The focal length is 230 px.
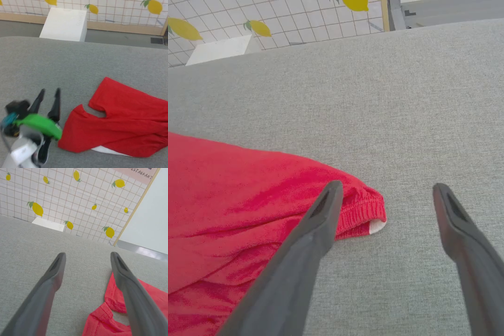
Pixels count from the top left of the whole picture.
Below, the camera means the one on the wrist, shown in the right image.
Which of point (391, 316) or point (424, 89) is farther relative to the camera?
point (424, 89)

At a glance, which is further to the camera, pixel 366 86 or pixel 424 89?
pixel 366 86

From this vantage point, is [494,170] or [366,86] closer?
[494,170]

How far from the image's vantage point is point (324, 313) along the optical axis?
0.566 feet

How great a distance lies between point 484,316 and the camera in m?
0.06

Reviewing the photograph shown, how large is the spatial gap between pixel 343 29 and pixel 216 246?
0.82m

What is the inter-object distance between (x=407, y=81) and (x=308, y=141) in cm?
13.4

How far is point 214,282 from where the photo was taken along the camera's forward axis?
18.0 centimetres

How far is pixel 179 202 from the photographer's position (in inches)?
9.08

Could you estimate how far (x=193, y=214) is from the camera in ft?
0.72

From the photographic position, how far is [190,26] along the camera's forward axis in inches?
33.42

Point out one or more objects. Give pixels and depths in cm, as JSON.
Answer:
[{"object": "garment", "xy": [197, 200], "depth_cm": 22.7}]

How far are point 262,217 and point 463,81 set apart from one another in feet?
0.81

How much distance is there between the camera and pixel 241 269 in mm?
180

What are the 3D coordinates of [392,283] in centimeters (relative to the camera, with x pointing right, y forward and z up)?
(4.2, 16.8, -8.7)

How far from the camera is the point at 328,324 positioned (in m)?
0.17

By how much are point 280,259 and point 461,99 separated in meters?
0.24

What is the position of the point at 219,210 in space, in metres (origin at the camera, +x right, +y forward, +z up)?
(-0.096, 0.214, -0.035)
